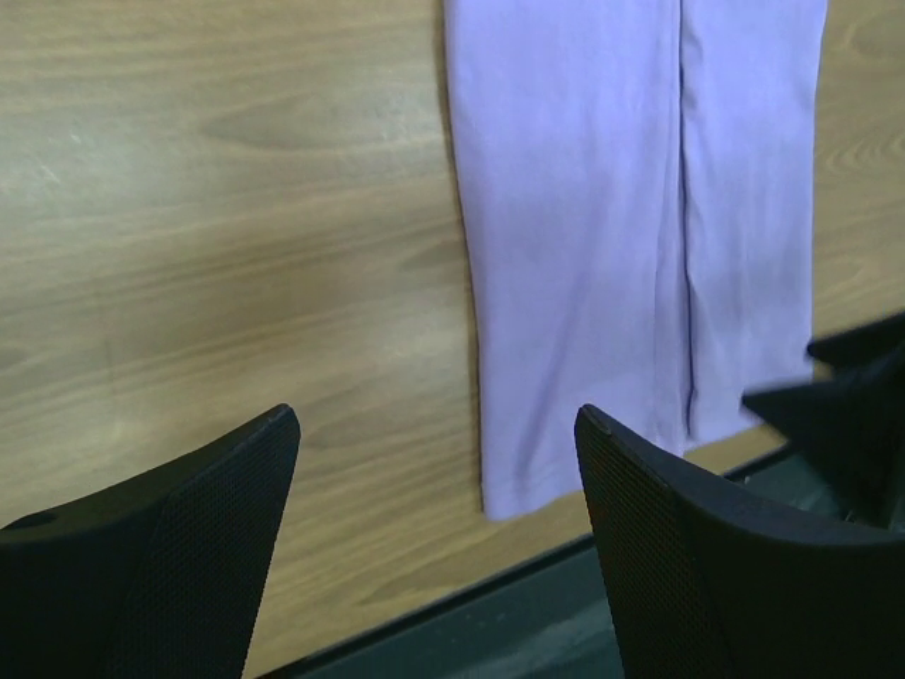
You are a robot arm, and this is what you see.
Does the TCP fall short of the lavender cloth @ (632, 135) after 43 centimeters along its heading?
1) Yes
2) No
2
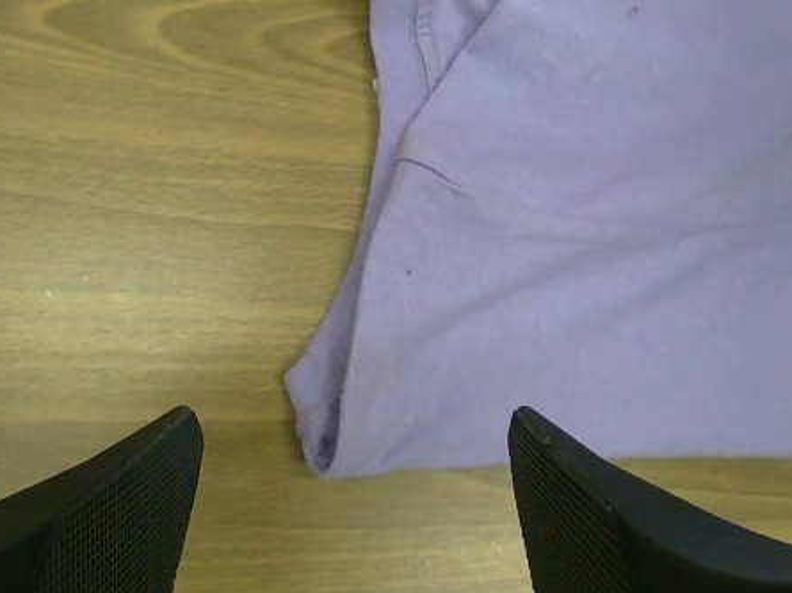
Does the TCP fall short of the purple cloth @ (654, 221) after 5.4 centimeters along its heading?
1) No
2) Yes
2
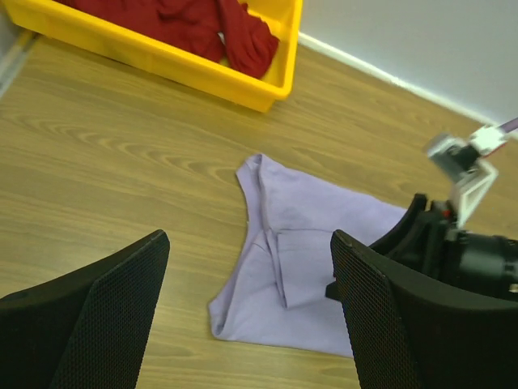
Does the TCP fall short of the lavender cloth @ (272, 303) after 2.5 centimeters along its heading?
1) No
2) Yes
2
